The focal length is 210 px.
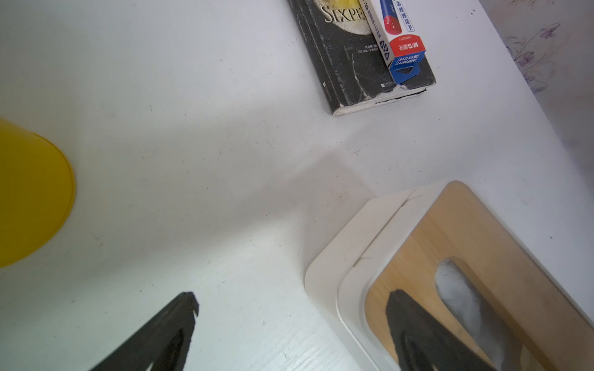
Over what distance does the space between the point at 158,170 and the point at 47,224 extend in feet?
0.230

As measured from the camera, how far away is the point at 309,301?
7.20 inches

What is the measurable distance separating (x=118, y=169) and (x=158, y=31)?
0.127 metres

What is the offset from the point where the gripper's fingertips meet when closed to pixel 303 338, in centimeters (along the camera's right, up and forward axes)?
(0.9, -7.2, 8.0)

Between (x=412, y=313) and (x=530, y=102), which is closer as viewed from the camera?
(x=412, y=313)

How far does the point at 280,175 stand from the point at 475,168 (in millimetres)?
271

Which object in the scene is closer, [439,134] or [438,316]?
[438,316]

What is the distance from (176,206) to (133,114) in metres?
0.082

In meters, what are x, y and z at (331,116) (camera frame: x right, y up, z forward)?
(0.043, 0.070, 0.231)

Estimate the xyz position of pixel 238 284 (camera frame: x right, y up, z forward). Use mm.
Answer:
(-45, -78, 170)

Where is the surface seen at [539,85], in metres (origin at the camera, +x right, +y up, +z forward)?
(0.504, 0.186, 0.425)

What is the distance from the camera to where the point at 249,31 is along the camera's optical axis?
22.3 centimetres

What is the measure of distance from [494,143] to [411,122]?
153 millimetres

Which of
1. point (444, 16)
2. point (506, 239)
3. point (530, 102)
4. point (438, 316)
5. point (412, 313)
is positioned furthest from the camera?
point (530, 102)

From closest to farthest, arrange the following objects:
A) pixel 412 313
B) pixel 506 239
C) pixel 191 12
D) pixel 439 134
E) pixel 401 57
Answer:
pixel 412 313
pixel 506 239
pixel 191 12
pixel 401 57
pixel 439 134

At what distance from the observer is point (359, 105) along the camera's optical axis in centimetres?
22.5

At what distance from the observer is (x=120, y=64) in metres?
0.179

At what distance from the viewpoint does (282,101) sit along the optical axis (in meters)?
0.217

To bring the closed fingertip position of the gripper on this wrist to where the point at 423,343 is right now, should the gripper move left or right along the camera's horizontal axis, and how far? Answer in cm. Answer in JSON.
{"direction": "right", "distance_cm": 4.4}

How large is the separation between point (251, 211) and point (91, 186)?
4.71 inches

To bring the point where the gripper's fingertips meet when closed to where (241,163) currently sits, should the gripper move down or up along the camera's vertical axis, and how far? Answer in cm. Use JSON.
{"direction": "up", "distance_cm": 6.7}

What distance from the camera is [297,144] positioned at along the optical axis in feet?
0.694

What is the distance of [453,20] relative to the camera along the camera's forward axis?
0.341 meters

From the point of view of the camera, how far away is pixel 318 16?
23.3 centimetres

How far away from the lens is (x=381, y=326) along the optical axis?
0.370 ft

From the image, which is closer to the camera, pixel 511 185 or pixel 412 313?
pixel 412 313

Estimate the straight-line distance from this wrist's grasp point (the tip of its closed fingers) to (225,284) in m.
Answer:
0.094
